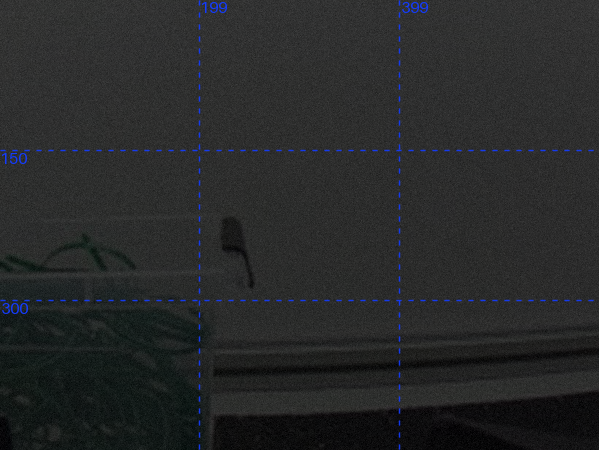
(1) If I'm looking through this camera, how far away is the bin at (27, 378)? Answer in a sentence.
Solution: I'd estimate 299 millimetres.
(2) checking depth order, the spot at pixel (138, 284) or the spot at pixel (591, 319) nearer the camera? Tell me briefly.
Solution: Going with the spot at pixel (138, 284).
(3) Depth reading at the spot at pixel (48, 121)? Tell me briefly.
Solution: About 586 millimetres.
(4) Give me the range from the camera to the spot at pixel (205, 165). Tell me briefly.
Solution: Roughly 610 millimetres.
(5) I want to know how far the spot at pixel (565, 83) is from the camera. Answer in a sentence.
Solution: I'd say 637 millimetres.
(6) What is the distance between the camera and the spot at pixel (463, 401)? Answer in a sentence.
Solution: The spot at pixel (463, 401) sits about 568 millimetres away.
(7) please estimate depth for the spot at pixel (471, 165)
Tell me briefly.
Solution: 639 millimetres from the camera.
